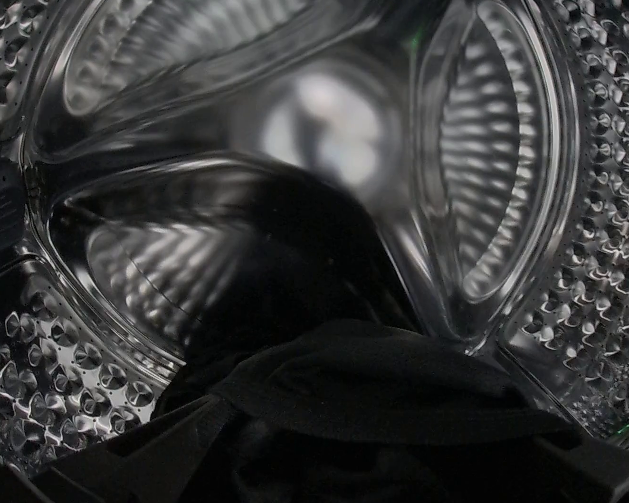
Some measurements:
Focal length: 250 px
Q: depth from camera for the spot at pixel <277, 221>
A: The camera is 0.162 m from the spot at pixel <277, 221>.
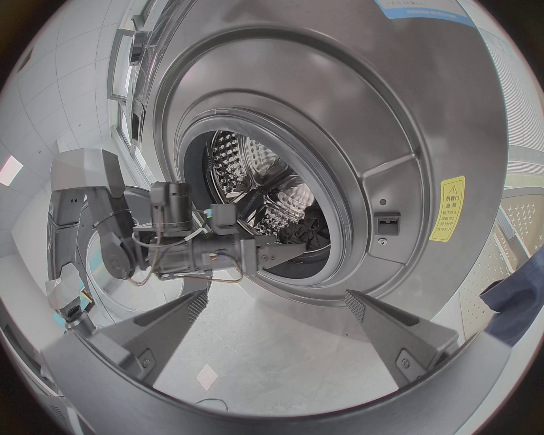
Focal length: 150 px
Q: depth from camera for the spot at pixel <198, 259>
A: The camera is 0.170 m from the spot at pixel <198, 259>.
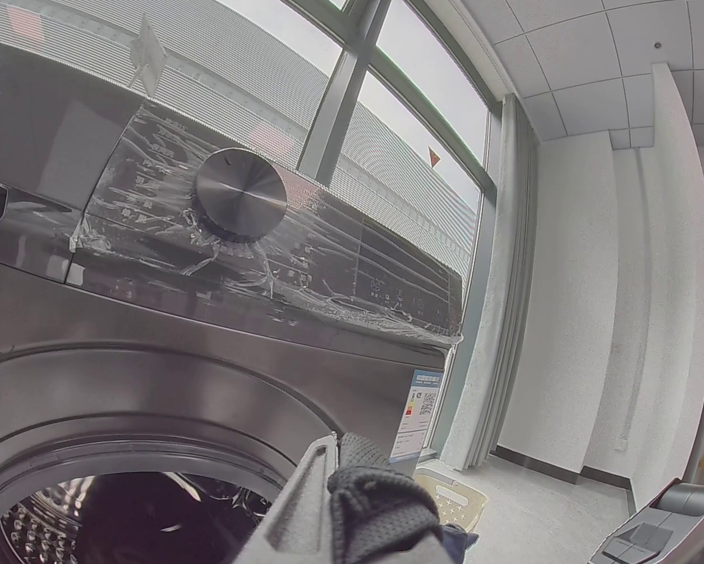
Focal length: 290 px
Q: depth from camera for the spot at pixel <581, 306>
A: The camera is 1.896 m from the spot at pixel <581, 306>.
